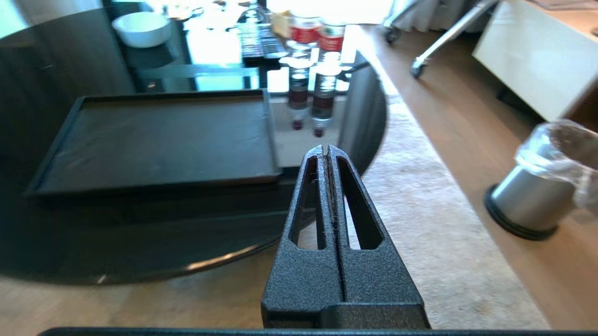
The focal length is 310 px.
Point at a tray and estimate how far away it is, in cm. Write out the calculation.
Pixel: (140, 141)
Edges: (50, 147), (272, 137)
Apparent span = √((272 - 50)² + (147 - 137)²) = 222 px
True span ≈ 35.6 cm
Distance from the camera = focal length × true span / apparent span = 310 × 35.6 / 222 = 49.7 cm
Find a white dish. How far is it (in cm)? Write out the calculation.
Pixel: (142, 27)
Edges: (118, 33), (169, 26)
Apparent span = √((169 - 118)² + (33 - 26)²) = 51 px
True span ≈ 11.8 cm
Distance from the camera = focal length × true span / apparent span = 310 × 11.8 / 51 = 71.7 cm
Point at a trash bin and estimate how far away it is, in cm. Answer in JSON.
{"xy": [559, 154], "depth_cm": 78.2}
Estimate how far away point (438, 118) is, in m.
1.389
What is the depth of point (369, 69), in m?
0.743
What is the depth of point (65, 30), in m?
0.741
